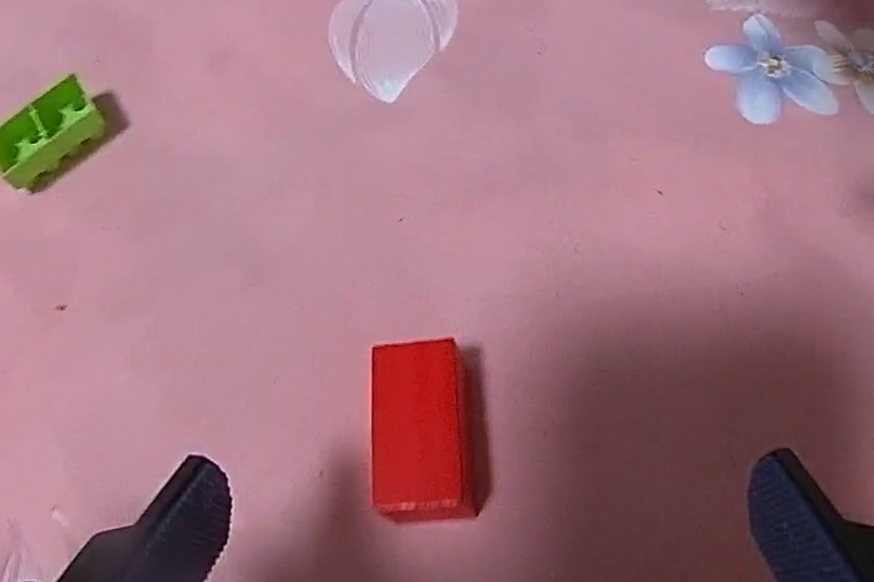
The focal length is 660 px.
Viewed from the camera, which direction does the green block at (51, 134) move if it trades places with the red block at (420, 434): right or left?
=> Right
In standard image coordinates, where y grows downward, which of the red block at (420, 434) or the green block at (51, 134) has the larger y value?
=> The red block
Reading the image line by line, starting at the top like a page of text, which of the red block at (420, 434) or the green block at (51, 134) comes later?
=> The red block
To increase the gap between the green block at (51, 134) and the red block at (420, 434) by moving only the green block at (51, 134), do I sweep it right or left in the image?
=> Left
